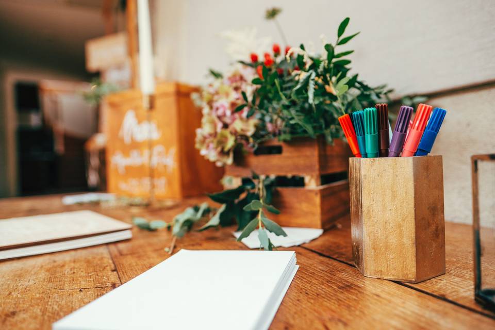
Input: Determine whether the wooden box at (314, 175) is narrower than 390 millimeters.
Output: Yes.
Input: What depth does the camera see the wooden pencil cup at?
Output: 312 millimeters.
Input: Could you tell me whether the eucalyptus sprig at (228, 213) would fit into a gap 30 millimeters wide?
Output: No.
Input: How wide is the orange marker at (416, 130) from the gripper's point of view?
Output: 12 millimeters.
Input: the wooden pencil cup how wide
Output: 82 millimeters.
